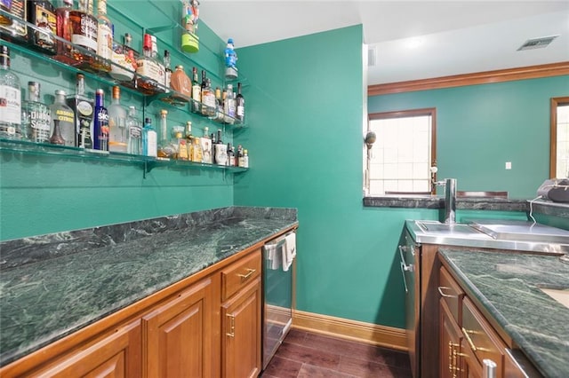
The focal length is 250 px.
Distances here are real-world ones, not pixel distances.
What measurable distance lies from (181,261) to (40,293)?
1.24ft

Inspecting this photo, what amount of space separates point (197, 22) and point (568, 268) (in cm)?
241

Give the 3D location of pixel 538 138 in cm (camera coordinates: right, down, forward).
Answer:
(350, -69, 338)

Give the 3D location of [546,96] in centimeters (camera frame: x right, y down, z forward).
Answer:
(354, -126, 332)

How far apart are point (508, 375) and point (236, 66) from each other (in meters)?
2.37

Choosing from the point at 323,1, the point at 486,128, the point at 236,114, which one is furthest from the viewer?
the point at 486,128

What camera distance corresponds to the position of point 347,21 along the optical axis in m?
1.85

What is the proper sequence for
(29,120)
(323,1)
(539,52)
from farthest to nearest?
(539,52) > (323,1) > (29,120)

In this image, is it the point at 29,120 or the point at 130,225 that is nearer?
the point at 29,120

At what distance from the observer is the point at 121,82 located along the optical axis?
120 cm

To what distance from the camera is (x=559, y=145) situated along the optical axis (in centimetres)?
338

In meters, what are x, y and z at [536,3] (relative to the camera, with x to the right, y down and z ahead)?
(1.61, -1.19, 1.57)

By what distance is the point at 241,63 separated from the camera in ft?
7.30

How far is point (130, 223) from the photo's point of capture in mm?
1277

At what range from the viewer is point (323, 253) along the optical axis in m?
2.01

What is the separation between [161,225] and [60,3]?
1090 mm

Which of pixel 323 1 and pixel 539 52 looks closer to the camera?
pixel 323 1

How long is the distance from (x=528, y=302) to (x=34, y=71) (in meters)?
1.77

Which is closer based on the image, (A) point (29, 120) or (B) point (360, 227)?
(A) point (29, 120)

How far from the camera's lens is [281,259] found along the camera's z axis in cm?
159

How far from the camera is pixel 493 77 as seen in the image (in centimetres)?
342

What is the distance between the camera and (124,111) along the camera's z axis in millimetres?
1202

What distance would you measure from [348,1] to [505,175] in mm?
3506
